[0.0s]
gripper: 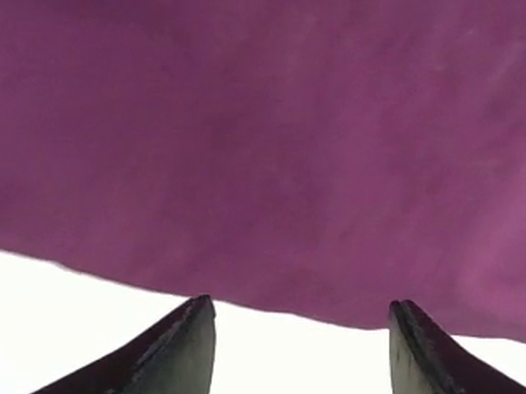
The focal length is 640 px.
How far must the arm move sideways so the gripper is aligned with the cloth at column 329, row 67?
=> right 0.005 m
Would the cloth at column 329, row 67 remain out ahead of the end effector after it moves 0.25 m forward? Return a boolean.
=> false
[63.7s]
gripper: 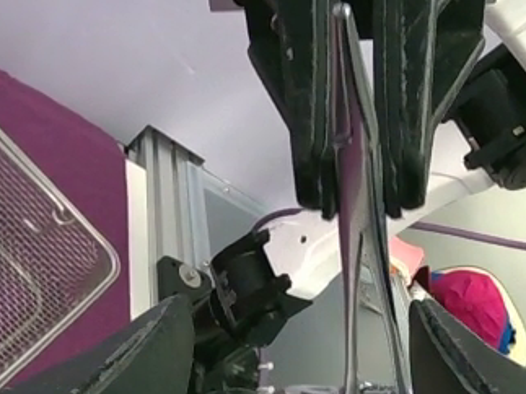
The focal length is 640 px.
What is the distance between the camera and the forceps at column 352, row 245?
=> ~0.124 m
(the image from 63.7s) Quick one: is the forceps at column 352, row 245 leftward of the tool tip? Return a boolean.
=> false
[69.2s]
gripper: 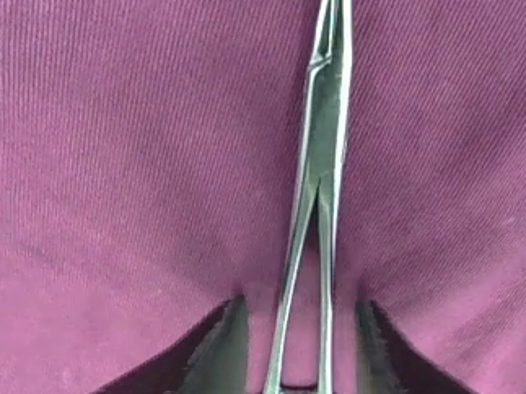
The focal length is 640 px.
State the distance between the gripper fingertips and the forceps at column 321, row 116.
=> ~0.051 m
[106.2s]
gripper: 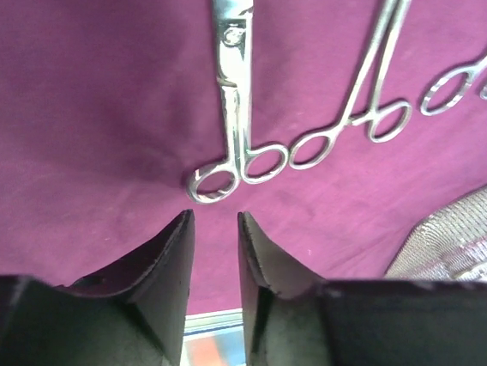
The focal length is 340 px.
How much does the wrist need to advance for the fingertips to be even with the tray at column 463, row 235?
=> ~0.092 m
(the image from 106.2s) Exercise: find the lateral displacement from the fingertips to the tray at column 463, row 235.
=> right 0.243 m
